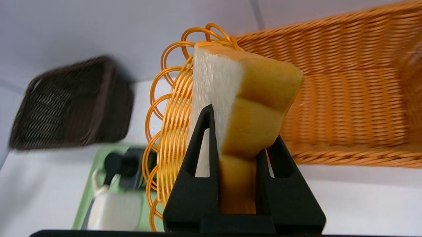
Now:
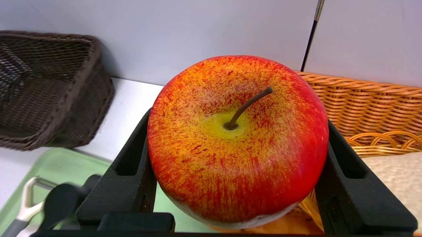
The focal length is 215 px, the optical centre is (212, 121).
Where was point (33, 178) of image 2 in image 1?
[96, 170]
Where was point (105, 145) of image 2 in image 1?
[137, 135]
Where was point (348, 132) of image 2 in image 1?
[318, 67]
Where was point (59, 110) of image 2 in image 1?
[97, 114]
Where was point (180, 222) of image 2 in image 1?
hidden
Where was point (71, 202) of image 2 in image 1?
[117, 161]
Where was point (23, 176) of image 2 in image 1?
[89, 171]
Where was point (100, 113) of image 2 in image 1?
[127, 112]
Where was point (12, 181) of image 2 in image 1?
[83, 176]
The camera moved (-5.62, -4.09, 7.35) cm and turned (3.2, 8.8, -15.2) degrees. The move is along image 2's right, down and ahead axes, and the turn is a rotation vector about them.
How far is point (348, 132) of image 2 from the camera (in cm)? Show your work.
Same point in image 1: (318, 67)
Lens distortion: small
Corrected for the turn = (318, 67) rotated by (-3.2, -8.8, 15.2) degrees = (287, 106)
Shift in x = 287 - 348 = -61 px
Pixels from centre = 287 - 212 = 75 px
Depth = (focal length * move right - pixels from centre * move ahead) / shift = (215 * (-5.62) - 75 * 7.35) / (-61) = (-1208.3 - 551.25) / (-61) = -1759.55 / (-61) = 28.8 cm
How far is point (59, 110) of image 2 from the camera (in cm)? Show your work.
Same point in image 1: (97, 114)
Lens distortion: small
Corrected for the turn = (97, 114) rotated by (-3.2, -8.8, 15.2) degrees = (56, 88)
Shift in y = 88 - 110 = -22 px
Pixels from centre = 88 - 121 = -33 px
Depth = (focal length * move down - pixels from centre * move ahead) / shift = (215 * (-4.09) - (-33) * 7.35) / (-22) = (-879.35 - (-242.55)) / (-22) = -636.8 / (-22) = 28.9 cm
